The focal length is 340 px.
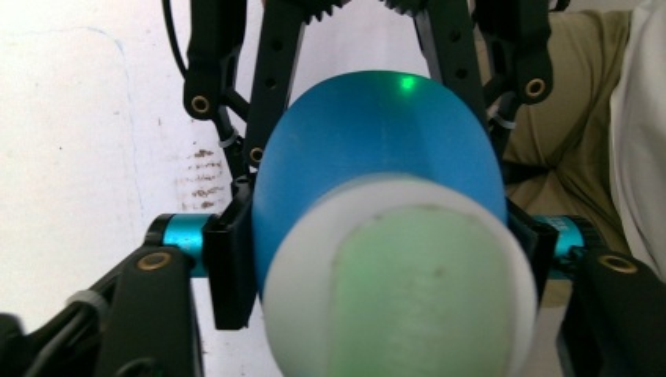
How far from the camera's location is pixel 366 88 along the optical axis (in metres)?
0.08

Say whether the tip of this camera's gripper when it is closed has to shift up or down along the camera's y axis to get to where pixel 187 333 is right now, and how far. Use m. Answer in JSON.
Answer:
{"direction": "down", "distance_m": 0.017}

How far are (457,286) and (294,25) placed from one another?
0.262 feet

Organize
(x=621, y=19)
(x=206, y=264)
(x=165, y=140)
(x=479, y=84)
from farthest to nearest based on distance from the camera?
1. (x=621, y=19)
2. (x=165, y=140)
3. (x=479, y=84)
4. (x=206, y=264)

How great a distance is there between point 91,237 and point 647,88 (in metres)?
0.55

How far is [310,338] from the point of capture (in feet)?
0.20

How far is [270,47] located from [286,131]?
0.108 feet

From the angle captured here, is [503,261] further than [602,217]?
No

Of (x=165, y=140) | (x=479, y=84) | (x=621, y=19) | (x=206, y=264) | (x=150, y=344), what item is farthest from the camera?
(x=621, y=19)

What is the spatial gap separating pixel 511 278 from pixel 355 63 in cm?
26.4

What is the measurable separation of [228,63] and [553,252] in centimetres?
10.5

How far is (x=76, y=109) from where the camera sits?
0.30 m

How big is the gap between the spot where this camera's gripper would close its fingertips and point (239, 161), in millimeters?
46

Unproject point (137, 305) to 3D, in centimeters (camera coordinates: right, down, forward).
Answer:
(-3.5, 2.1, 6.1)

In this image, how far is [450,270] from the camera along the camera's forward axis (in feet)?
0.19

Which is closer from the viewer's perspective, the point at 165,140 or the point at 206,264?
the point at 206,264

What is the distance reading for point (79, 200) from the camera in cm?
30.5

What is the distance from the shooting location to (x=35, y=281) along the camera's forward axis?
31.0 cm

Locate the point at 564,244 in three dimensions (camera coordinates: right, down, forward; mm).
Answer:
(58, 14, 85)

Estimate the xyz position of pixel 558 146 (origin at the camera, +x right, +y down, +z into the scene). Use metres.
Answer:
(0.289, -0.054, 0.435)

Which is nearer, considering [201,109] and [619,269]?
[619,269]

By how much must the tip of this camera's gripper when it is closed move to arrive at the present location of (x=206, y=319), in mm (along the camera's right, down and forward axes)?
(-124, 111, 194)

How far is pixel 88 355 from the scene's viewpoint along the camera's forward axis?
6.5cm

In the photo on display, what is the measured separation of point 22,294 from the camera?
31.1cm

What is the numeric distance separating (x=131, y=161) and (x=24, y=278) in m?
0.15

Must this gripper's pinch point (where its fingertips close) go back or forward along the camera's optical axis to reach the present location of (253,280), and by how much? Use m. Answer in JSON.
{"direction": "back", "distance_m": 0.023}

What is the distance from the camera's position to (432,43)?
0.328 ft
